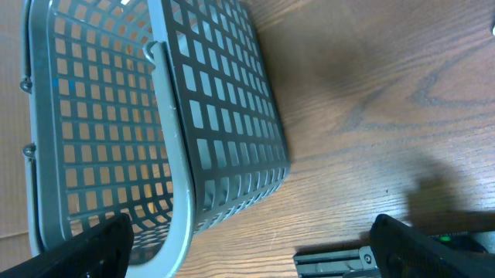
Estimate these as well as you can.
**Left or right: where is the basket at pixel (157, 147) relative to the jaws?**
Left

**Along the direction of approach, how far does the basket at pixel (157, 147) lie ahead of the tips?**
30.3 cm

